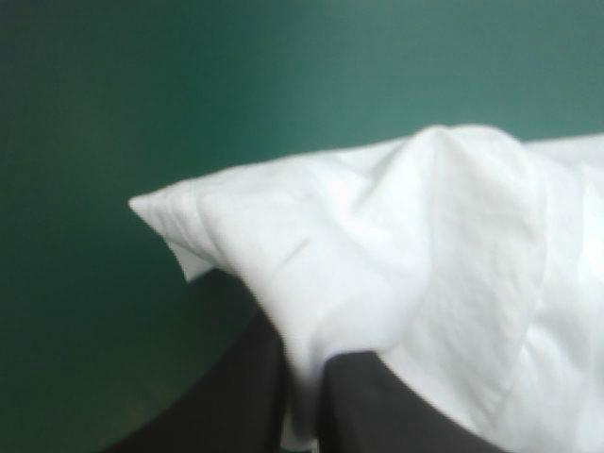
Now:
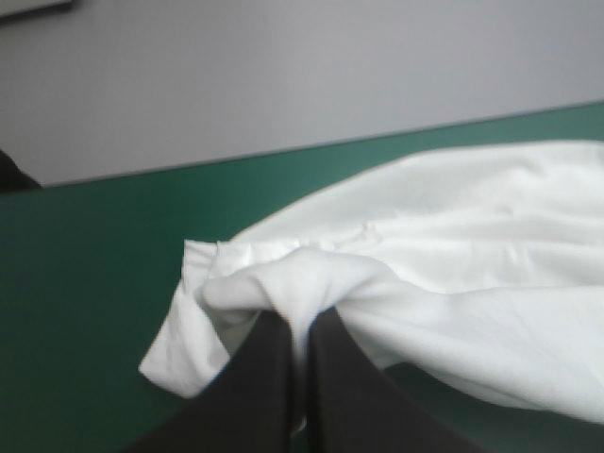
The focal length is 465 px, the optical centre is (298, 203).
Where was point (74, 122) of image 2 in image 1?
out of view
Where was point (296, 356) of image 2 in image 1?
on the gripper
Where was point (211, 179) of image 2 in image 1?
out of view
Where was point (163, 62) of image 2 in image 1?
out of view
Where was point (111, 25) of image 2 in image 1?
out of view
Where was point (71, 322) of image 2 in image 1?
out of view
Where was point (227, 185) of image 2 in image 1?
out of view
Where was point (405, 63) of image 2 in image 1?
out of view
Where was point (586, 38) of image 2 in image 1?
out of view
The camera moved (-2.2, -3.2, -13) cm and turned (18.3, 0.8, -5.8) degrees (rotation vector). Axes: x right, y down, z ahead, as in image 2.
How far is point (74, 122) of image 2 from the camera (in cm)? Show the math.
Same point in image 1: out of view, so can't triangulate
Depth by eye: about 115.5 cm
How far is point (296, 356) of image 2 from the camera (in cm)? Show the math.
Same point in image 1: it moves with the camera, so can't triangulate
Depth by eye: about 10.6 cm
